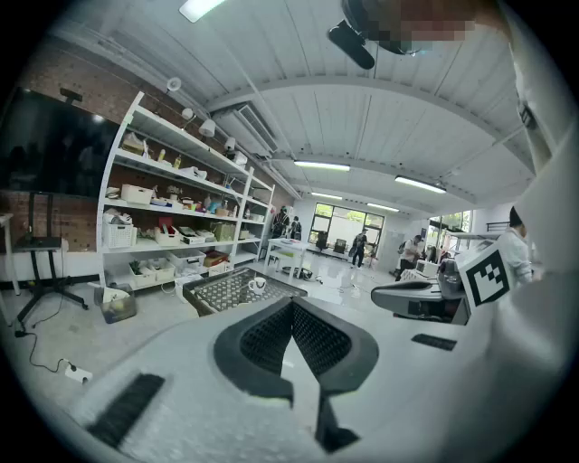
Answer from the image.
What is the distance between the camera and the spot at x=258, y=287 (meters)? 0.80 m.
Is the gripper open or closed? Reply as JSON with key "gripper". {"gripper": "open"}
Distance to the surface at x=355, y=182 exceeds distance to the surface at x=198, y=205 by how much (meters)? 2.41 m.
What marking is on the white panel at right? It has a black-and-white square marker pattern, like a fiducial tag.
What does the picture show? A fisheye view past a gripper's dark jaws shows a bright workshop-like room with white shelves full of items, a large dark screen on the left, and several people in the background.
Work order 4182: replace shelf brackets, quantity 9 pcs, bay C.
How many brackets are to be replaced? The work order calls for 9 pcs.
